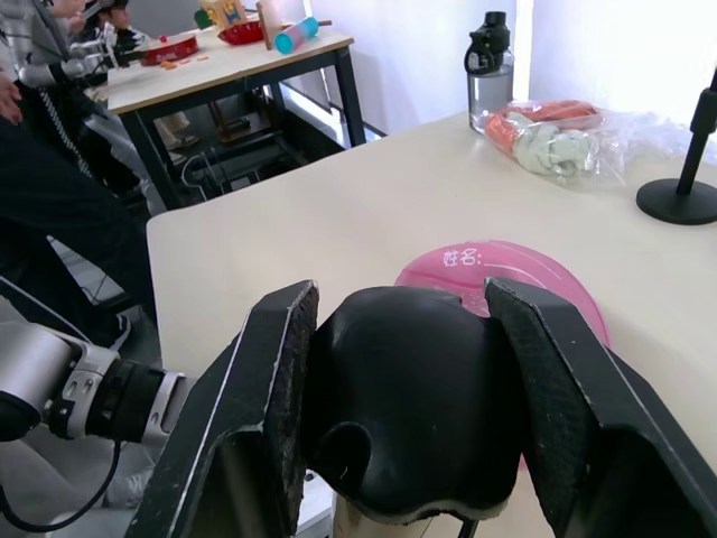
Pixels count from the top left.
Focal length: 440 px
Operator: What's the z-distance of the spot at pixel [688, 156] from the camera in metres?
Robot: 0.529 meters
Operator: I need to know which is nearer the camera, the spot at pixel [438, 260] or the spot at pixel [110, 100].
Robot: the spot at pixel [438, 260]
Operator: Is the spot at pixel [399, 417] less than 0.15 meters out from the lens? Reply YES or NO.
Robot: YES
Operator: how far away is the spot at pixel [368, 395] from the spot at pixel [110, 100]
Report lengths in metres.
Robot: 1.554 meters
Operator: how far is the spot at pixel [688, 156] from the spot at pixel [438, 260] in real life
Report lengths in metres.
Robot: 0.396 meters
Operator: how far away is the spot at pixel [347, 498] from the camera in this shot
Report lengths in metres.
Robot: 0.068 meters
